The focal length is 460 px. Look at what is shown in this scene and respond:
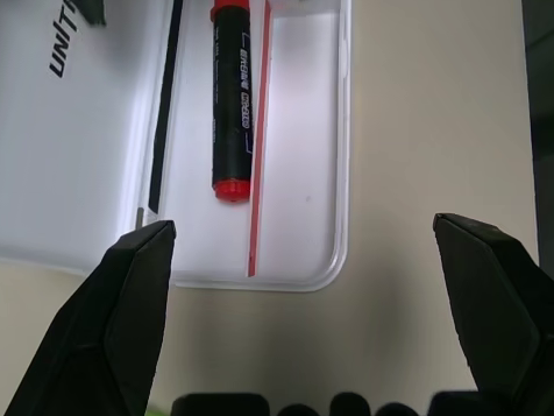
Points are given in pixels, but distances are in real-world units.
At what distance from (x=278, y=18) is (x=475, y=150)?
4.37 inches

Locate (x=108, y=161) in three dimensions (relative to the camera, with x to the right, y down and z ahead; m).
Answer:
(-0.071, -0.020, 0.193)

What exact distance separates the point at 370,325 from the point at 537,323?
0.105 meters

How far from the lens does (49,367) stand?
0.237ft

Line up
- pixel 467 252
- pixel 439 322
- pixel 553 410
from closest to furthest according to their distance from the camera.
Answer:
pixel 553 410 < pixel 467 252 < pixel 439 322

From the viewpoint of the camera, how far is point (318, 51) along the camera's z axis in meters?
0.215

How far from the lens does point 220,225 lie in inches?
7.81

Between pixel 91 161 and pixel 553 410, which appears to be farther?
pixel 91 161

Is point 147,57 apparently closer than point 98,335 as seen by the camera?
No

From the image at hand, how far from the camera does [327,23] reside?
0.218 metres

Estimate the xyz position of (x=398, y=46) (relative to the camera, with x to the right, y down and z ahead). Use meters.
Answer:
(0.056, -0.074, 0.212)

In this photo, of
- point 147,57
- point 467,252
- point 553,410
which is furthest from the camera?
point 147,57

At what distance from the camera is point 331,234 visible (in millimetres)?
191

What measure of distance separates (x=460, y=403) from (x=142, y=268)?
67mm

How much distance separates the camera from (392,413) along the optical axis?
0.065 m

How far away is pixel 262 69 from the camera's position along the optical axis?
0.213 metres

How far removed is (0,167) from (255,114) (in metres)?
0.105

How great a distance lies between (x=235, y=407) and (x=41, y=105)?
14.4 cm

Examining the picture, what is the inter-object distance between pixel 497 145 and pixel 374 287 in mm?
78

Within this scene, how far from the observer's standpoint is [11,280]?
8.19 inches

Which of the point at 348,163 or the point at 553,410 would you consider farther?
the point at 348,163

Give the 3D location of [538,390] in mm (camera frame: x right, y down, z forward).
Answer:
(45, 31, 78)

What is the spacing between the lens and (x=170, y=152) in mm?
212
